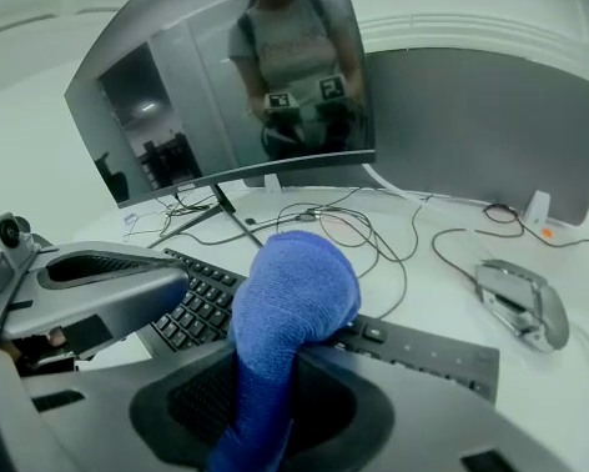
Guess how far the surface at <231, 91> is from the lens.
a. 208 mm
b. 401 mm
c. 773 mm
a. 208 mm
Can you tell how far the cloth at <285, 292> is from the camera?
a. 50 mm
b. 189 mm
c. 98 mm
c. 98 mm
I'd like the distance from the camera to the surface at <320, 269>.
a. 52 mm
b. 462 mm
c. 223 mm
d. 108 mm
d. 108 mm
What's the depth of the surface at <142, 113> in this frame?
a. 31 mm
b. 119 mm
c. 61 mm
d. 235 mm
d. 235 mm
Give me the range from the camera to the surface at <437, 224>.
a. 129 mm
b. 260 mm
b. 260 mm
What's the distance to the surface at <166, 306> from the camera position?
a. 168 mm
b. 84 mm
b. 84 mm
